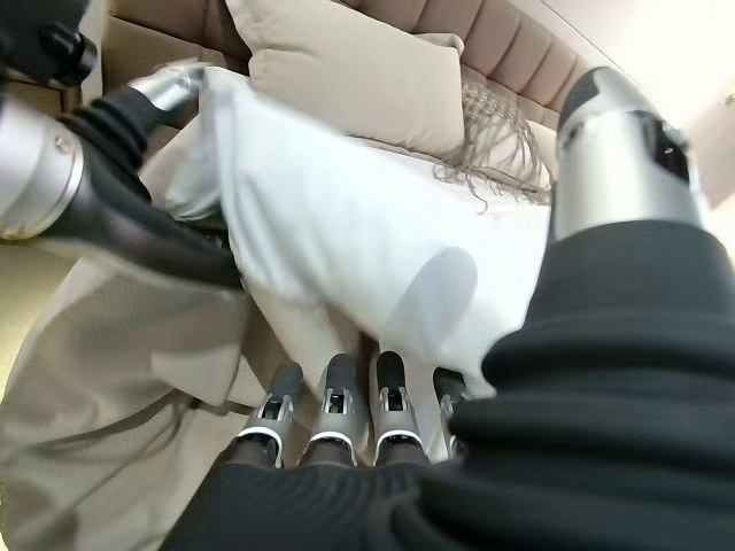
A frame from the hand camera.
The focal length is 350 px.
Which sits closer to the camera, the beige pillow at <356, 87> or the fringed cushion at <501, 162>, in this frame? the beige pillow
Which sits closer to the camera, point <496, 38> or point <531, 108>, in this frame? point <496, 38>
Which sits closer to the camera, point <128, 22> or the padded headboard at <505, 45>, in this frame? point <128, 22>
